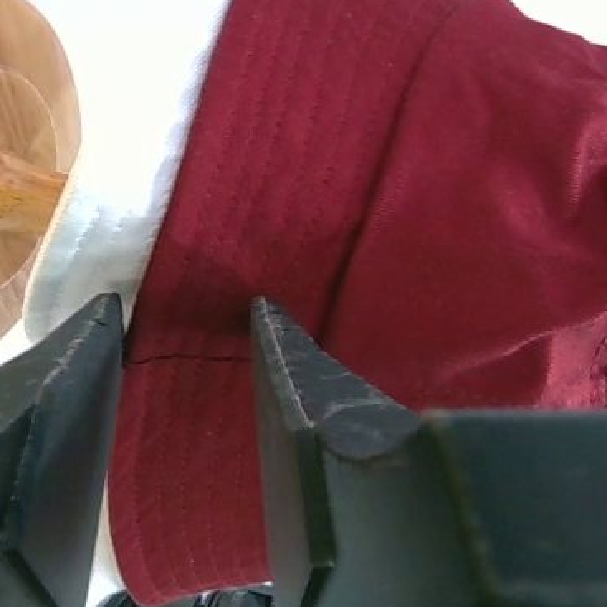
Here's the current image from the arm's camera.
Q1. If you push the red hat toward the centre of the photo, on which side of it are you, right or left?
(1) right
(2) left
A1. 1

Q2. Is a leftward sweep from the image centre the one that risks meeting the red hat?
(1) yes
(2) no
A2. 2

